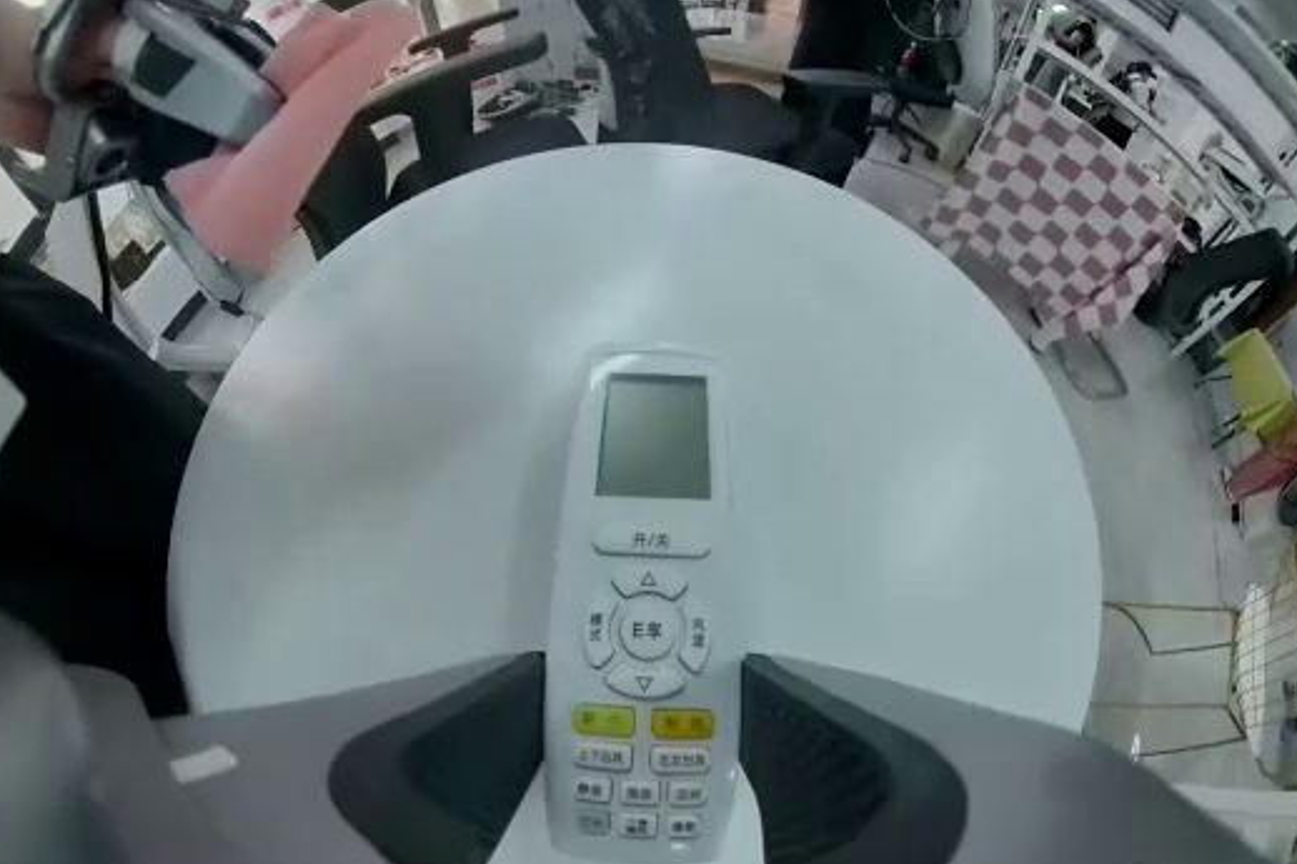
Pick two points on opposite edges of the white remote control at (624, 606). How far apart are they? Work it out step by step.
True size ≈ 4.7 cm
Edges: (552, 605), (735, 609)
Apparent size = √((735 − 552)² + (609 − 605)²) = 183 px
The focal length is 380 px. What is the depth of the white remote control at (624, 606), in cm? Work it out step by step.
Distance from the camera = focal length × true size ÷ apparent size = 380 × 4.7 ÷ 183 = 9.8 cm
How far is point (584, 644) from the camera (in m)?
0.089
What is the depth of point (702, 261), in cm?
17.9
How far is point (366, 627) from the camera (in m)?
0.111
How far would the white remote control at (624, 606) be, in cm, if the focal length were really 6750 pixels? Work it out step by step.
Distance from the camera = focal length × true size ÷ apparent size = 6750 × 4.7 ÷ 183 = 173.4 cm
